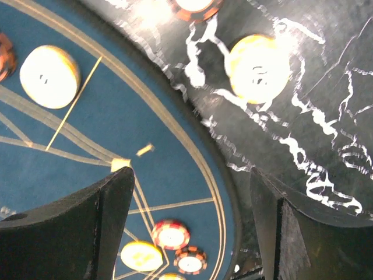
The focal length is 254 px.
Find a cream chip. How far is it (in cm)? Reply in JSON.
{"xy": [259, 66], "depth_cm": 17.2}
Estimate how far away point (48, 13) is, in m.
0.176
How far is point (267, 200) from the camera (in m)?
0.110
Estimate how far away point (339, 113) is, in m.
0.212
